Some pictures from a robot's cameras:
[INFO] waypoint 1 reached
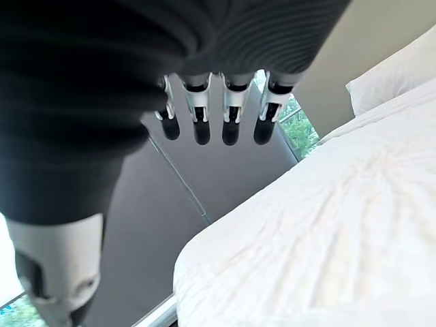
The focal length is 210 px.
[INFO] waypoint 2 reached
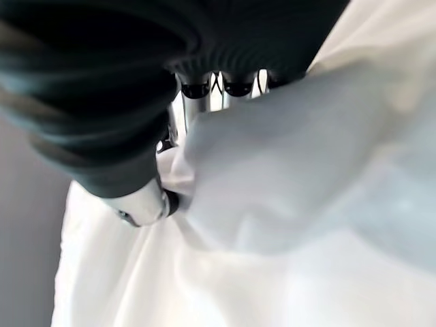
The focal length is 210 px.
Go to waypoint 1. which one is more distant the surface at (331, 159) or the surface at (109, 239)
surface at (109, 239)
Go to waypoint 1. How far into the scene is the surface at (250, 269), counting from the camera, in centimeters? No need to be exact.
56
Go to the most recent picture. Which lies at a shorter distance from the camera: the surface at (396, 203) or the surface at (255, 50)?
surface at (255, 50)
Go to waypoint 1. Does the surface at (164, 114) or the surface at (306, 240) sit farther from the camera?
surface at (306, 240)
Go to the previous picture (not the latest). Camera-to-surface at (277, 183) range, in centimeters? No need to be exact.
107
